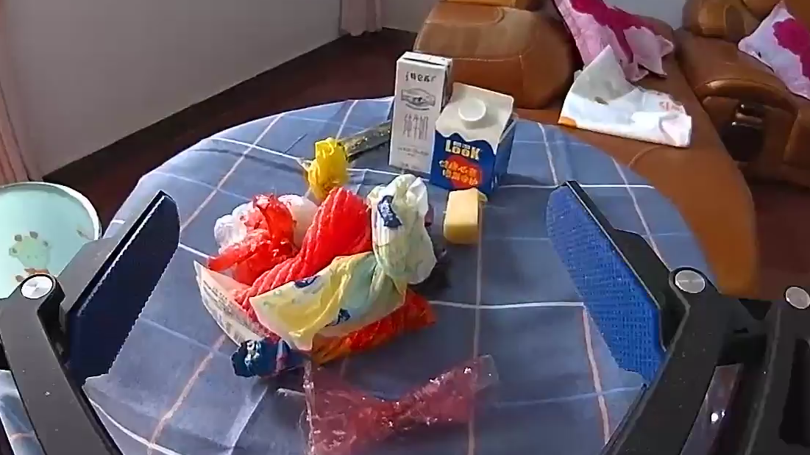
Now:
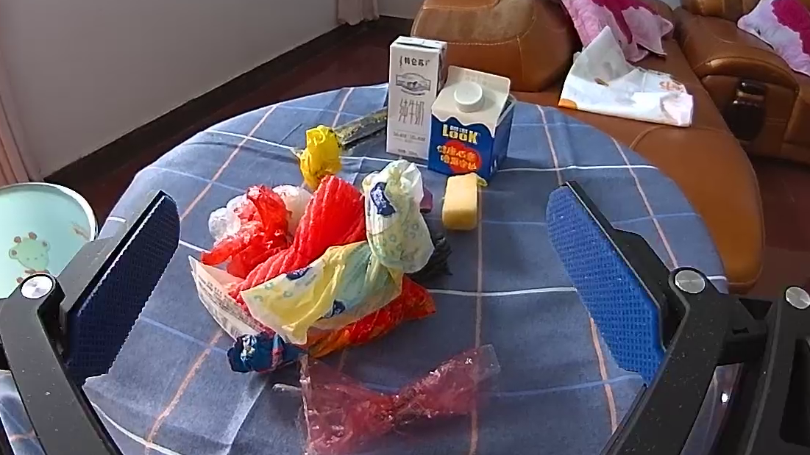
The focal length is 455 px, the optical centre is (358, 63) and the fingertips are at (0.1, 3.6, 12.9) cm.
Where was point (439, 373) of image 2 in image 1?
[438, 381]
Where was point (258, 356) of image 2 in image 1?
[262, 361]
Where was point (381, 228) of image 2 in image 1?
[387, 240]
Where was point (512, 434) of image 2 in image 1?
[509, 442]
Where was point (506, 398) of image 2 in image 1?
[503, 407]
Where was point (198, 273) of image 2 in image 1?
[203, 278]
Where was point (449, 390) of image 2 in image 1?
[449, 398]
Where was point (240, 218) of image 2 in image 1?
[247, 226]
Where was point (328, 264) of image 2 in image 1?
[335, 274]
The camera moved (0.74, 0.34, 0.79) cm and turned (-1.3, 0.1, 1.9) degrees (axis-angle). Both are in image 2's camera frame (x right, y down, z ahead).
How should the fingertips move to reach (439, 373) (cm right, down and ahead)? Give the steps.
Match in image 1: (438, 381)
Lens distortion: too large to triangulate
Estimated depth ≈ 20.5 cm
Right of the camera ≈ 4.5 cm
Down from the camera ≈ 17.1 cm
From the fingertips = (right, down, depth) - fingertips = (4.5, 17.1, 20.5) - (0.1, 3.6, 12.9) = (4.4, 13.5, 7.6) cm
Would the fingertips close on that exact spot? no
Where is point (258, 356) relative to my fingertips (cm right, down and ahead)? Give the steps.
Match in image 1: (262, 361)
Lens distortion: too large to triangulate
Estimated depth ≈ 22.4 cm
Right of the camera ≈ -5.9 cm
Down from the camera ≈ 17.5 cm
From the fingertips = (right, down, depth) - fingertips = (-5.9, 17.5, 22.4) - (0.1, 3.6, 12.9) = (-6.0, 13.9, 9.5) cm
Would the fingertips close on that exact spot? no
